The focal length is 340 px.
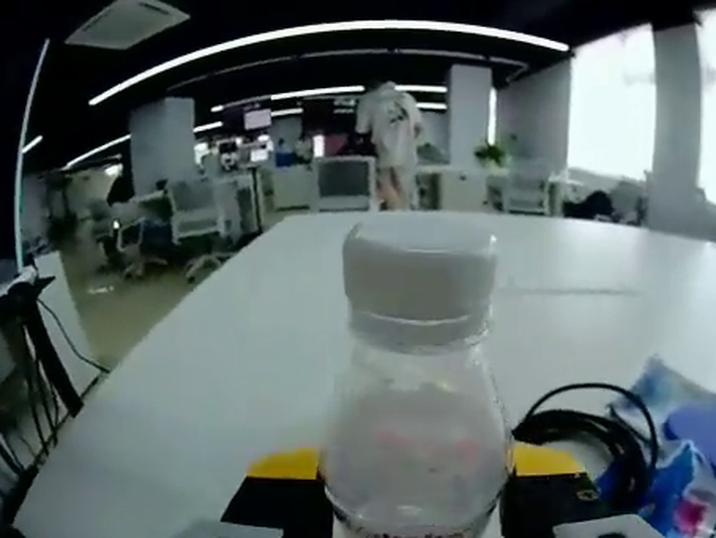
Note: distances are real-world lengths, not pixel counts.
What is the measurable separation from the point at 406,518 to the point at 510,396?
22.7cm

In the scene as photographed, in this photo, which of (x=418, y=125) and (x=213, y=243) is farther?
(x=213, y=243)

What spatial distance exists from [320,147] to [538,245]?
2.874 m

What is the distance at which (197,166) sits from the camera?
15.516 feet

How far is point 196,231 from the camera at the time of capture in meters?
2.578

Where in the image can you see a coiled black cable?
(596, 431)

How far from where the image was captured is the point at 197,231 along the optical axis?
2.582 metres

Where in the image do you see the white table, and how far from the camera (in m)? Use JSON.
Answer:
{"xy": [231, 376], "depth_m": 0.304}

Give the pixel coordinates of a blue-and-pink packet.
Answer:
[688,505]

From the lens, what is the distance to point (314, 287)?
0.495 m

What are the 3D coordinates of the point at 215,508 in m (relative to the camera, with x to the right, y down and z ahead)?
(-0.102, 0.151, 0.164)

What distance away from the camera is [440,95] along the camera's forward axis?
5282mm

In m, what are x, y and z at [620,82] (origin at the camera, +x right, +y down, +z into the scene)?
(2.635, -2.127, 2.319)

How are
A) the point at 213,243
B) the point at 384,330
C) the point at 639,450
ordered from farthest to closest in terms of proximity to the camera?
1. the point at 213,243
2. the point at 639,450
3. the point at 384,330

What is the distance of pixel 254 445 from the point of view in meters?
0.220

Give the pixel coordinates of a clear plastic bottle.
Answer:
[415, 439]

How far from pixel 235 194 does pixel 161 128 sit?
249.7cm

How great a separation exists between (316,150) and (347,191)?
114.5 cm

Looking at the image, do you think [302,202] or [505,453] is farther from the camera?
[302,202]

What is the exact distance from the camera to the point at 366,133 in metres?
2.513

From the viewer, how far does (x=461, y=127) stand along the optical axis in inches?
198.25
